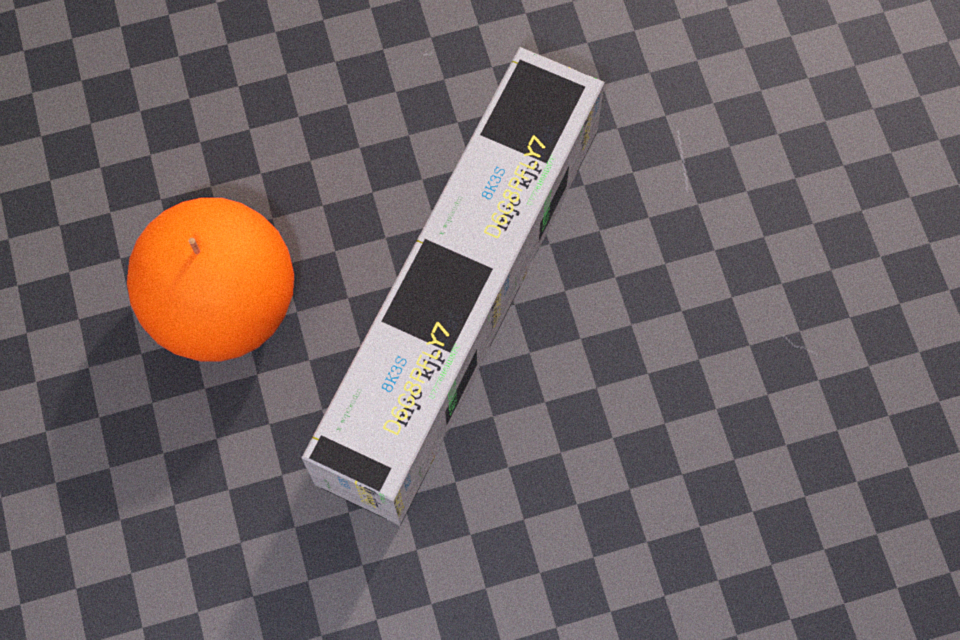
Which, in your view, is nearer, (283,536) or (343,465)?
(343,465)

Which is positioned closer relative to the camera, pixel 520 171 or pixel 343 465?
pixel 343 465

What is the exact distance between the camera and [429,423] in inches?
21.42

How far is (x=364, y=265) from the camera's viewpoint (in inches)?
24.19

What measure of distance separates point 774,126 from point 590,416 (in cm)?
15.3

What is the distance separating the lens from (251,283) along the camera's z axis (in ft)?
1.825

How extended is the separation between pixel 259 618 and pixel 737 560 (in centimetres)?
18.5

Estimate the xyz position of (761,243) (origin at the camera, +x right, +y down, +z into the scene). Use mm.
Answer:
(117, -32, 616)

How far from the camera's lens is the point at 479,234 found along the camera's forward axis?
569mm

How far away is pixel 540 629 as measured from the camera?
22.20 inches

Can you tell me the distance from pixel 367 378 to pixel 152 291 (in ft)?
0.287

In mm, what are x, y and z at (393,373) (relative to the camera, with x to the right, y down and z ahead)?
(-32, 20, 550)

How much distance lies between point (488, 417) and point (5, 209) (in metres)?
0.223

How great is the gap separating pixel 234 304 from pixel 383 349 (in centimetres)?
5.8

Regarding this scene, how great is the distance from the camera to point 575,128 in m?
0.584

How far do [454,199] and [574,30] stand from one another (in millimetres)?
123

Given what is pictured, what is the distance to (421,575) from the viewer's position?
57.1cm

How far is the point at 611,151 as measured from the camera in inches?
24.84

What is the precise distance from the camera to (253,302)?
55.8cm

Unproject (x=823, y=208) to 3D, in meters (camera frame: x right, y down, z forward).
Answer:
(0.144, -0.047, 0.621)
